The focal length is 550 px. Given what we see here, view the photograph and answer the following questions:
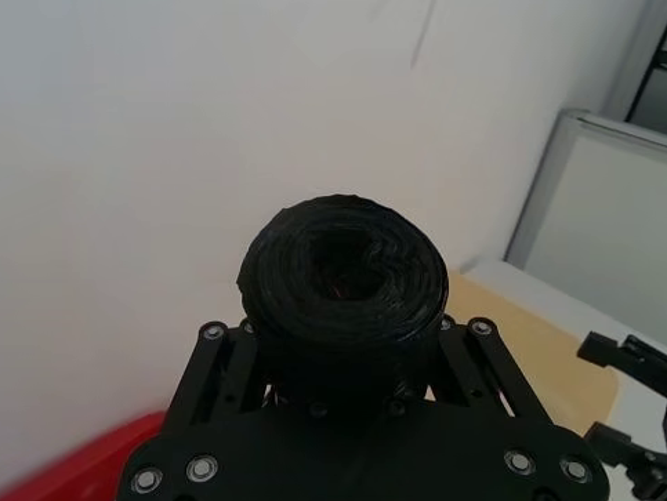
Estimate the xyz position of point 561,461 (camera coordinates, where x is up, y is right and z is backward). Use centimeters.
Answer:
(-4.5, 4.8, -11.6)

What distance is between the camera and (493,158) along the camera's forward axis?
691 mm

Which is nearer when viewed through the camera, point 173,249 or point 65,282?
point 65,282

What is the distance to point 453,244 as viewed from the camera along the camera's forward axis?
73.6 centimetres

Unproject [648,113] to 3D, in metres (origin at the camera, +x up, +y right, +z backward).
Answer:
(0.252, 0.580, -0.993)

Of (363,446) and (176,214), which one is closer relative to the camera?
(363,446)

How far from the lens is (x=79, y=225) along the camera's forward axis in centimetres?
28.3

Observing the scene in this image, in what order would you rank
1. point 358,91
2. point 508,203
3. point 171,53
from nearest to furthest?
point 171,53
point 358,91
point 508,203

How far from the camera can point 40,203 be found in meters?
0.260

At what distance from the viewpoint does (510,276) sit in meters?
0.905

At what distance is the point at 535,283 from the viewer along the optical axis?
92.1cm

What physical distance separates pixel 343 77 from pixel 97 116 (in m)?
0.184

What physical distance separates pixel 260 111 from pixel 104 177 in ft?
0.353

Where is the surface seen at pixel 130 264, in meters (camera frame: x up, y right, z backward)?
(-0.008, -0.121, -0.322)

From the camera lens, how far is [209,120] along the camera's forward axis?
314 millimetres

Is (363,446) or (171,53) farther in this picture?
(171,53)

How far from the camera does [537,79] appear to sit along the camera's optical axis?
0.671 m

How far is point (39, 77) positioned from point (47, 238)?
81 mm

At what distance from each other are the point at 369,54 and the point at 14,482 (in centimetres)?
36.6

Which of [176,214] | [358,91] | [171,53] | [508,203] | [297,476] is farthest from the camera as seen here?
[508,203]

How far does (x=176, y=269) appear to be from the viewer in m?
0.356

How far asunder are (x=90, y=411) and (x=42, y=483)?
1.99 inches

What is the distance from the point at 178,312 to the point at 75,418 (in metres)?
0.091
